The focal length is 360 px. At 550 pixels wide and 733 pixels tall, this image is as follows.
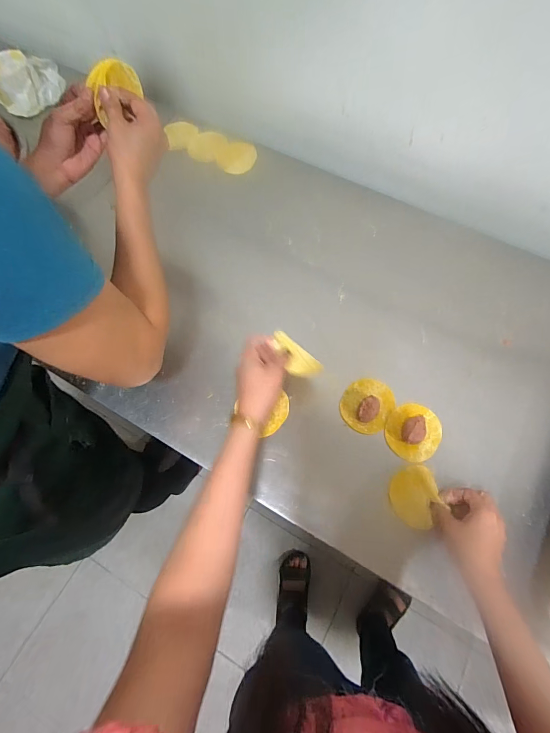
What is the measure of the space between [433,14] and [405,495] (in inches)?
27.49

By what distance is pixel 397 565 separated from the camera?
472mm

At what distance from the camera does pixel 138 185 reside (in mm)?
447

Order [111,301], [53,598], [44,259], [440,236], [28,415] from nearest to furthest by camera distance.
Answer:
[44,259]
[111,301]
[28,415]
[440,236]
[53,598]

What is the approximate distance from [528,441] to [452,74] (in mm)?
576

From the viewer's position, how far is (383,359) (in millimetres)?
582

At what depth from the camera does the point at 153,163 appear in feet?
1.523

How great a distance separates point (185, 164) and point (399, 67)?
42.3 cm

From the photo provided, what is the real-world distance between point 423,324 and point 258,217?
0.358 metres

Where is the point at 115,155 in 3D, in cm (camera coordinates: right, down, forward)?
(-19.4, -25.8, 43.2)

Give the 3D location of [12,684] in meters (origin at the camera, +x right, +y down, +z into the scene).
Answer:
(-0.784, 0.950, 1.088)

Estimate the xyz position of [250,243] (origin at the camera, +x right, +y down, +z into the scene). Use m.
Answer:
(-0.045, -0.227, 0.654)

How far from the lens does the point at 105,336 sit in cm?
35.2

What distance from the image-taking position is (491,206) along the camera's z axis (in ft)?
2.128

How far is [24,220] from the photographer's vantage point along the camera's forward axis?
0.847 ft

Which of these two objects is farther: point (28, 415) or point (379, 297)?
point (379, 297)

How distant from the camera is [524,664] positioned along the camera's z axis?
333mm

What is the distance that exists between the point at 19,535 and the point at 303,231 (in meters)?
0.624

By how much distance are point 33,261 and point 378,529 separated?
49.4 centimetres

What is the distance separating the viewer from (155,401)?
0.555 m

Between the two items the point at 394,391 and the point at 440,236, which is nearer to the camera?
the point at 394,391

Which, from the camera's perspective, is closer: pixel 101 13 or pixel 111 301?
pixel 111 301

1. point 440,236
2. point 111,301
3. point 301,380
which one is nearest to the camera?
point 111,301
